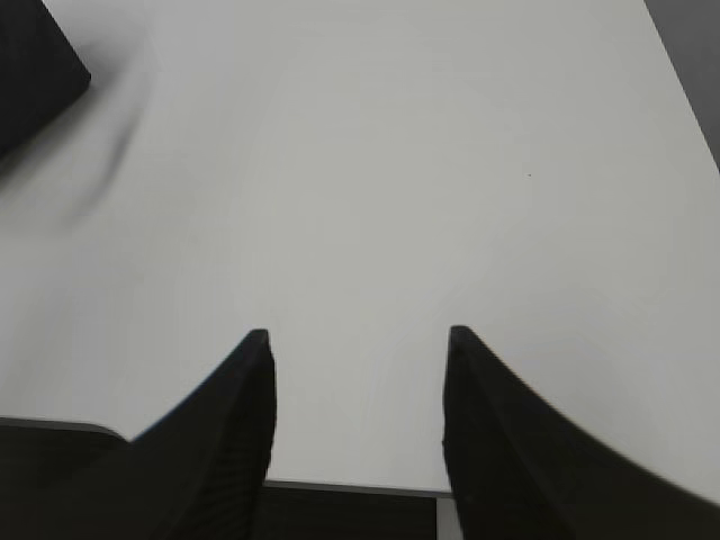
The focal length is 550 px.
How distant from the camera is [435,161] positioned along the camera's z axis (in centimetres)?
47.2

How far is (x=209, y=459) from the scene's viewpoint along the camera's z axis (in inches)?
2.81

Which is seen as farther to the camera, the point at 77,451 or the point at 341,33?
the point at 341,33

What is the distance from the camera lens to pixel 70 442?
1.110ft

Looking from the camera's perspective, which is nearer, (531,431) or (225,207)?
(531,431)

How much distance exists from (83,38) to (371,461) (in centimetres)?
49.3

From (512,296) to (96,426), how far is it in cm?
28.7

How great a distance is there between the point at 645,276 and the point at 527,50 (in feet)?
0.89

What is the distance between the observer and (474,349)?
0.11 meters

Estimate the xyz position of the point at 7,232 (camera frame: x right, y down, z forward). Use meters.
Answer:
(-0.268, -0.013, 0.420)

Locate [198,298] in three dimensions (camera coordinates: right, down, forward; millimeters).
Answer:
(-116, 35, 391)

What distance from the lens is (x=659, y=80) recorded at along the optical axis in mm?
537

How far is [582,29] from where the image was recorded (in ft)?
1.91

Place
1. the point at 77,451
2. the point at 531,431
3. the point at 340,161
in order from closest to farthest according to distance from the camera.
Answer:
the point at 531,431, the point at 77,451, the point at 340,161

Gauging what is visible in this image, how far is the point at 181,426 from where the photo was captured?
0.08m

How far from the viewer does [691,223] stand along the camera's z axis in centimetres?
43.8

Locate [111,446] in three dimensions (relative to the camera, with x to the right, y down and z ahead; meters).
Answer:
(-0.150, 0.118, 0.334)

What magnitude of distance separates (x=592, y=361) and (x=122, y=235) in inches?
13.76

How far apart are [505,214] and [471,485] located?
14.35 inches

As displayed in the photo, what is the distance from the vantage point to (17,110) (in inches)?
17.39

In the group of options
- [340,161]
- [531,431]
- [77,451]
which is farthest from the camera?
[340,161]

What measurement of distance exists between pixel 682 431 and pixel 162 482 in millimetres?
365

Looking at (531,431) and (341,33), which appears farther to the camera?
(341,33)
